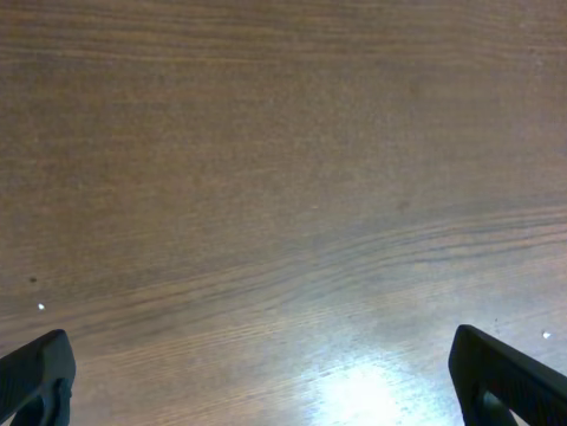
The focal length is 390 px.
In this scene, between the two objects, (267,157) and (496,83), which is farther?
(496,83)

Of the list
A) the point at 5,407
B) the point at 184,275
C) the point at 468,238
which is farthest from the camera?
the point at 468,238

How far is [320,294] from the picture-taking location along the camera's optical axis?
288 millimetres

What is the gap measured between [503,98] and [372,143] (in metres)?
0.144

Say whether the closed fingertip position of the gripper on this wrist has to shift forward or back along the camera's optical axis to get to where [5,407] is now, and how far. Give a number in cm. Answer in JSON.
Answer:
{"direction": "back", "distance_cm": 2.7}

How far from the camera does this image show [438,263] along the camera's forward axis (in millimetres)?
329

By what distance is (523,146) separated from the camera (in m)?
0.359

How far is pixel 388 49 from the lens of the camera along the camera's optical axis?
0.297 m

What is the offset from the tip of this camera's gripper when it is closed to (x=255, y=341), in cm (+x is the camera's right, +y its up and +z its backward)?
(-1.4, -5.7, -17.5)

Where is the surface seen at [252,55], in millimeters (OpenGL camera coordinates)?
(-21, 106, -257)

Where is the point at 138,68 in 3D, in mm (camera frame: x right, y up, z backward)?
(-89, 89, -230)

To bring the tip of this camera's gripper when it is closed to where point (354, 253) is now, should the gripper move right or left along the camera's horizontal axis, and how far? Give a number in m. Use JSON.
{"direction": "right", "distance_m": 0.060}

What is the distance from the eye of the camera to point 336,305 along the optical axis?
29.3 cm

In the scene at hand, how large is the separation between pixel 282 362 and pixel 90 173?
184 millimetres

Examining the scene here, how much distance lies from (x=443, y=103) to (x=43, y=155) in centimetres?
29.6

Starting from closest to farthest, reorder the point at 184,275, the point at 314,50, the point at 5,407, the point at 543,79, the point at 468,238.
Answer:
the point at 5,407 < the point at 184,275 < the point at 314,50 < the point at 468,238 < the point at 543,79

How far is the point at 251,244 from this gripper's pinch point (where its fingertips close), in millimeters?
170

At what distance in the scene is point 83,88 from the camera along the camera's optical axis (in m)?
0.219

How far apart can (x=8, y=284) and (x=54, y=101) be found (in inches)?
4.26

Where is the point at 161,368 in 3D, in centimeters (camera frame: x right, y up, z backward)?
(-8.0, -10.1, -24.5)

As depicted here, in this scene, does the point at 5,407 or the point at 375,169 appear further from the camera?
the point at 375,169

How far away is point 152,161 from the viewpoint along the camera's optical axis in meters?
0.236

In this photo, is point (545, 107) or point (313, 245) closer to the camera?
point (313, 245)

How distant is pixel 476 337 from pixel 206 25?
0.769ft

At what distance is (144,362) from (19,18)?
215mm

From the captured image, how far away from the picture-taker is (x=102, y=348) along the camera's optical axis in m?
0.231

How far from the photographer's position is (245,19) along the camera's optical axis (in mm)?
253
